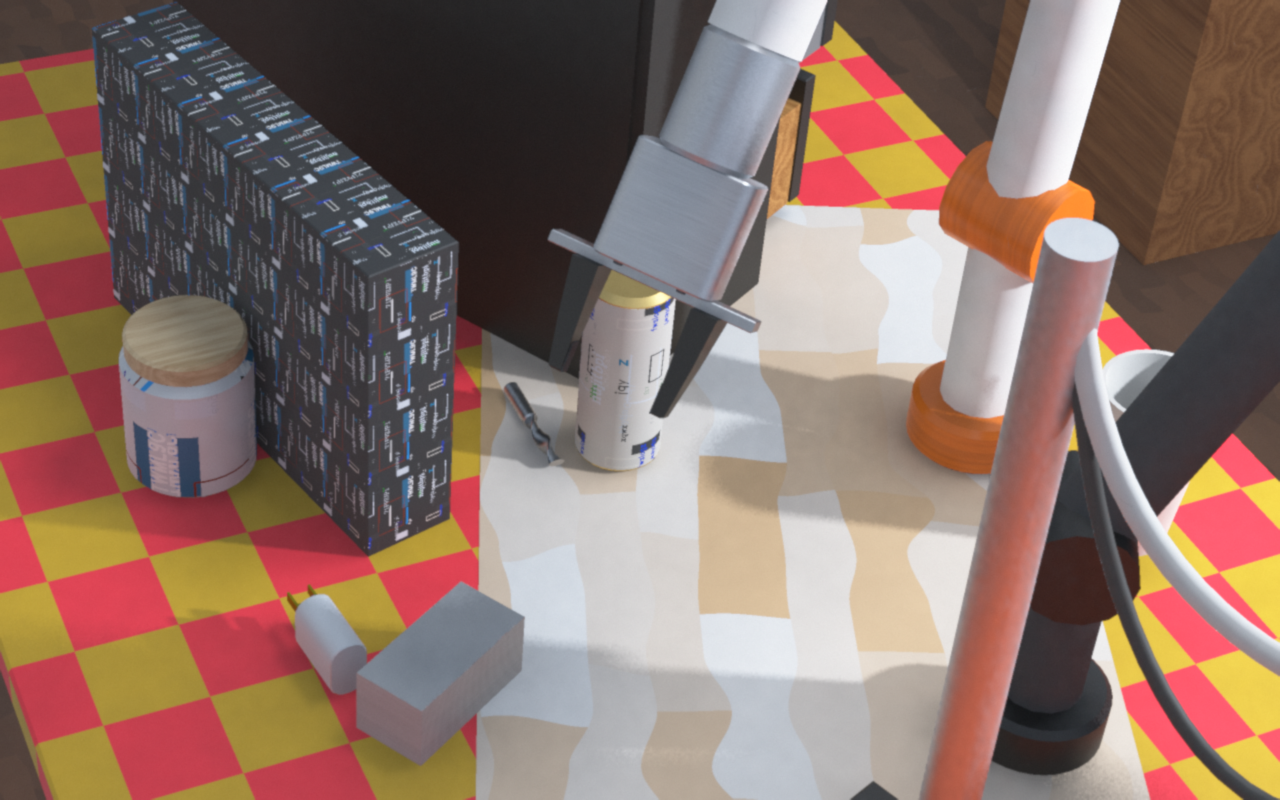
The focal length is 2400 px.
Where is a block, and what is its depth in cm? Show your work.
Location: (439, 672)
Edges: (371, 736), (507, 607)
Apparent size = √((507 - 371)² + (736 - 607)²) = 187 px
Actual size ≈ 10.2 cm
Distance from the camera = focal length · actual size / apparent size = 2400 · 10.2 / 187 = 130.9 cm
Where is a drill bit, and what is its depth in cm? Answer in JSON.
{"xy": [531, 422], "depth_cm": 148.7}
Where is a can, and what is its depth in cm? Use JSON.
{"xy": [623, 375], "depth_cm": 141.8}
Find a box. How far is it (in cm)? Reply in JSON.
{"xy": [287, 267], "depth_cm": 134.2}
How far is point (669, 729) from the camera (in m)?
1.310
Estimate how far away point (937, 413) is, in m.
1.482
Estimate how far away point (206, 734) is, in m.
1.284
